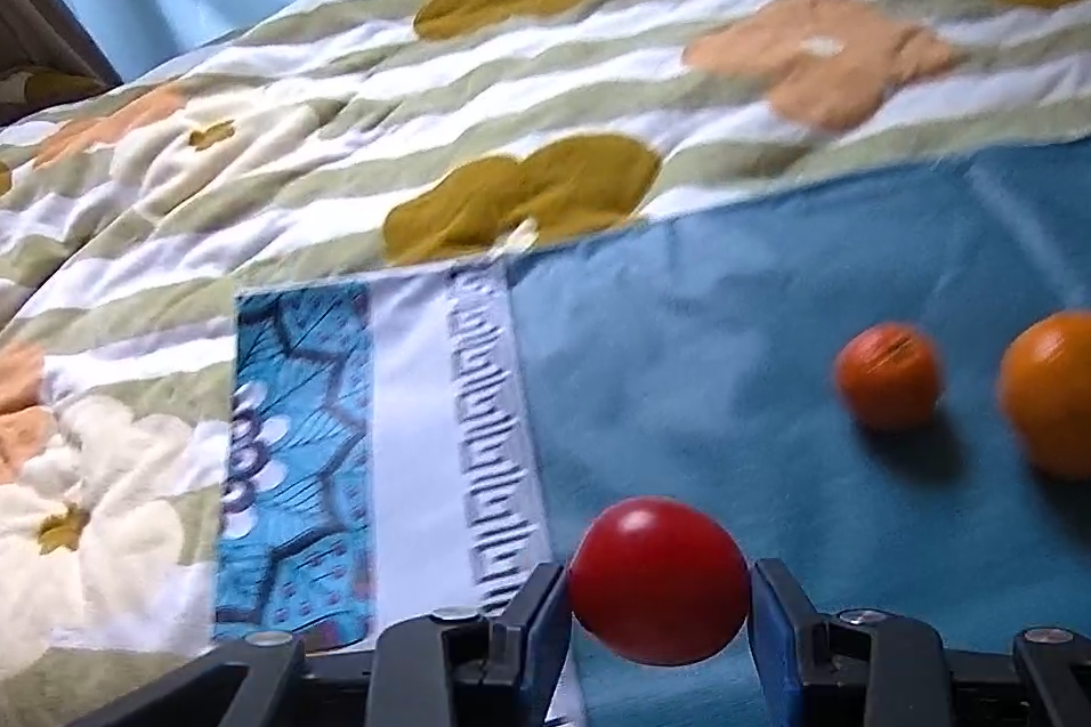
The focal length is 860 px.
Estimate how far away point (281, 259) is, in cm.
74.4
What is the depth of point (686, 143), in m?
0.76
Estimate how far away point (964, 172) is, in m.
0.40
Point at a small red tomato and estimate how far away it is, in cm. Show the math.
Pixel: (660, 586)
Edge pixels: (624, 657), (697, 512)
Size in the image = sqrt((697 - 624)^2 + (657 - 512)^2) = 162 px
Physical size ≈ 2.9 cm
Depth = focal length * physical size / size in the image = 860 * 2.9 / 162 = 15.4 cm
